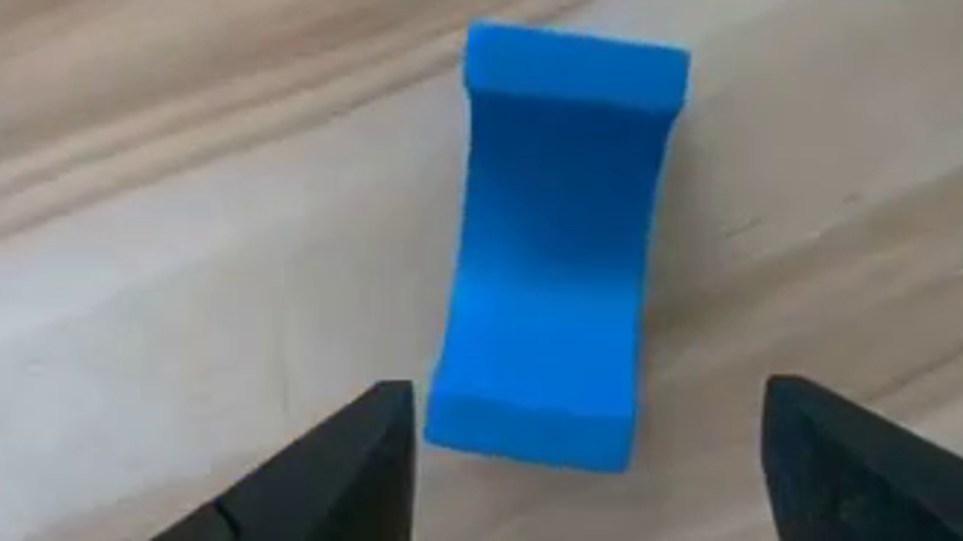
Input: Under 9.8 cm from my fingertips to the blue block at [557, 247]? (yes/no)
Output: Yes
